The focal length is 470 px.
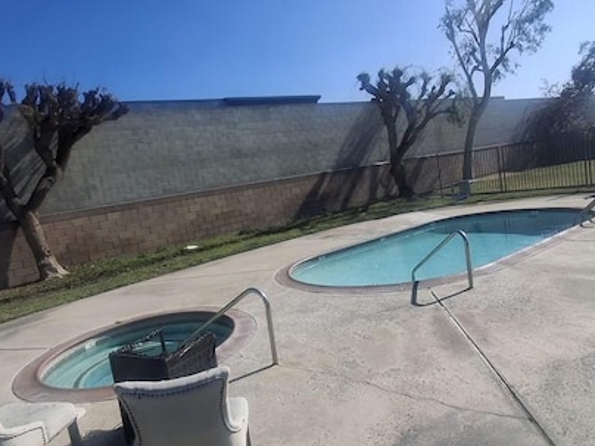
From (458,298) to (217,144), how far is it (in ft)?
41.2

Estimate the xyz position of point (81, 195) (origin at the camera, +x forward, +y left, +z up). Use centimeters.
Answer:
(1355, 655, 85)

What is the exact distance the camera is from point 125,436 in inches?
141

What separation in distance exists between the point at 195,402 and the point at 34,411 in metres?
1.77

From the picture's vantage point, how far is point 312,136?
20.4 metres

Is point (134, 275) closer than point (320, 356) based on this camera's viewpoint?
No

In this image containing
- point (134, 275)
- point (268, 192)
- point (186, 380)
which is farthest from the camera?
point (268, 192)

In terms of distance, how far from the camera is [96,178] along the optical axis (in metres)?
13.9

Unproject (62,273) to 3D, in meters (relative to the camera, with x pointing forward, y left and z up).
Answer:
(11.97, 6.36, -1.35)

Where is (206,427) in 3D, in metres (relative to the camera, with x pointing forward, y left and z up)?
(2.39, 0.48, -1.08)

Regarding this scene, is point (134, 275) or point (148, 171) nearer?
point (134, 275)

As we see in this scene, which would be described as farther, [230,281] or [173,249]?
[173,249]

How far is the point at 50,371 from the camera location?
17.9 feet

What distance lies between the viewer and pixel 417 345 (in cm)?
489

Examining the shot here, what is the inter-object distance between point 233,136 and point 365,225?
20.2 ft

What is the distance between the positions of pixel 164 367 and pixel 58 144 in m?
11.0

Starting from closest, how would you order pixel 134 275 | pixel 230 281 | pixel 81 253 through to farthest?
pixel 230 281 < pixel 134 275 < pixel 81 253

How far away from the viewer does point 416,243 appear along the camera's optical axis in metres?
12.9

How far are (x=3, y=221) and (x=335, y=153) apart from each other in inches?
542

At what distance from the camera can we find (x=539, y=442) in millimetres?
3084

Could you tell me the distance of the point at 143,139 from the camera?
15.0 meters

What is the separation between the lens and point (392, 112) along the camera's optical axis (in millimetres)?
21851

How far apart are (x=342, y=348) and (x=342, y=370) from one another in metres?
0.57
